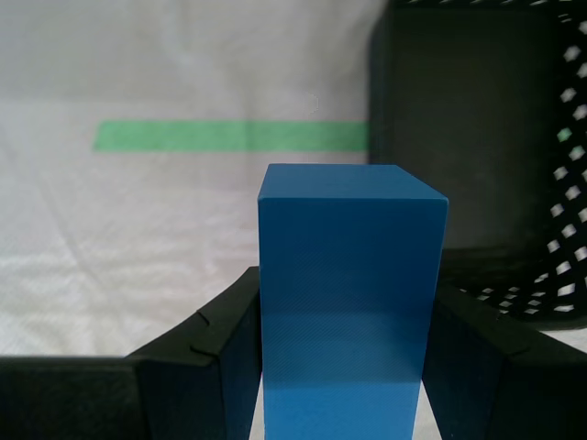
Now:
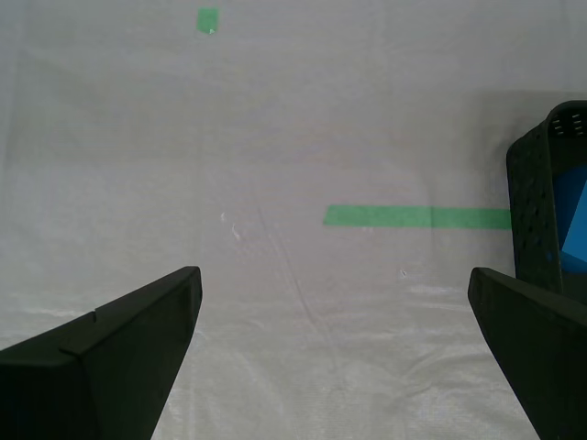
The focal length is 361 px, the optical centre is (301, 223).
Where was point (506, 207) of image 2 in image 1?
[360, 120]
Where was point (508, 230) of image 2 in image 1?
[360, 153]
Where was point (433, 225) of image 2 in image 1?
[250, 148]
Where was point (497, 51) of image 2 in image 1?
out of view
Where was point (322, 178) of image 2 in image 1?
[85, 78]
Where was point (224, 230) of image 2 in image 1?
out of view
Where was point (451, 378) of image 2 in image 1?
hidden
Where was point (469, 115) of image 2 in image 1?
out of view
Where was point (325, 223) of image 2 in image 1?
[95, 147]
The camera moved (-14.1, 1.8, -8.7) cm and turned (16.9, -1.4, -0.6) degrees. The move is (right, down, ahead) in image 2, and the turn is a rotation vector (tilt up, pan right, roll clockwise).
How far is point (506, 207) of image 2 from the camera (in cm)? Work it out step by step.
Match in image 1: (360, 120)
Lens distortion: small
Corrected for the turn = (360, 120) rotated by (-16.9, 1.4, 0.6) degrees = (367, 230)
Disparity in x = 367 - 506 = -139 px
Pixels from centre = 367 - 301 = 66 px
Depth = (focal length * move right - pixels from centre * move ahead) / disparity = (361 * (-14.1) - 66 * (-8.7)) / (-139) = (-5090.1 - (-574.2)) / (-139) = -4515.9 / (-139) = 32.5 cm
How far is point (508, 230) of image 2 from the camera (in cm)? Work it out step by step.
Match in image 1: (360, 153)
Lens distortion: small
Corrected for the turn = (360, 153) rotated by (-16.9, 1.4, 0.6) degrees = (369, 261)
Disparity in x = 369 - 508 = -139 px
Pixels from centre = 369 - 301 = 68 px
Depth = (focal length * move right - pixels from centre * move ahead) / disparity = (361 * (-14.1) - 68 * (-8.7)) / (-139) = (-5090.1 - (-591.6)) / (-139) = -4498.5 / (-139) = 32.4 cm
